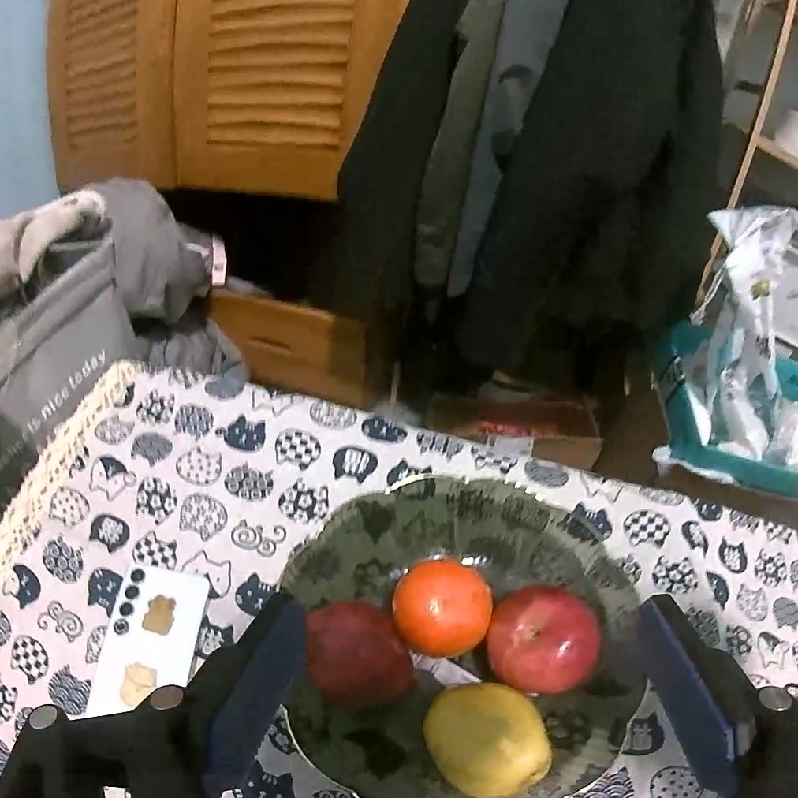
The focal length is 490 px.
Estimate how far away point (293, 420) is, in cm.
40.6
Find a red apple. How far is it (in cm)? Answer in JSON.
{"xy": [544, 633], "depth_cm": 27.6}
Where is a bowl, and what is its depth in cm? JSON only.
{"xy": [496, 527], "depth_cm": 39.0}
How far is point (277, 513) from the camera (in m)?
0.366
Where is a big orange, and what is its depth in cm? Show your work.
Position in the image: (443, 605)
Opposite edges: (393, 608), (492, 608)
Span in pixels = 492 - 393 = 99 px
True span ≈ 6.3 cm
Distance = focal length × true span / span in pixels = 490 × 6.3 / 99 = 31.2 cm
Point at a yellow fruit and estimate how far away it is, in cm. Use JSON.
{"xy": [487, 743], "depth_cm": 23.4}
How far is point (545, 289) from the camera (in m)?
0.544
